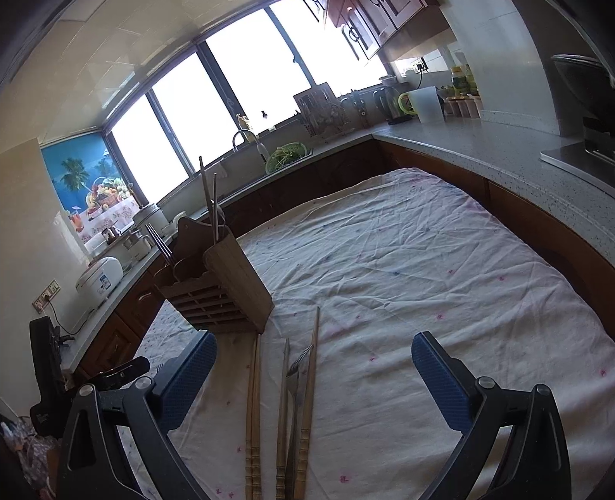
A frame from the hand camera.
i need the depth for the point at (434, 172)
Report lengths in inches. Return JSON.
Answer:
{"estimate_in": 23.1}
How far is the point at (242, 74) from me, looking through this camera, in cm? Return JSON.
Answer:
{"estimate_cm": 156.6}
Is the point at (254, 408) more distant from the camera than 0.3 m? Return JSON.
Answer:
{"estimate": false}
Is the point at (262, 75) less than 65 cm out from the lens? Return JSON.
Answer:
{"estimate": false}
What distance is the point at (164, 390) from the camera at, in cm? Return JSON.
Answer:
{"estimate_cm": 6.2}
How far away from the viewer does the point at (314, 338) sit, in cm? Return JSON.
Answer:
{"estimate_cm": 27.2}
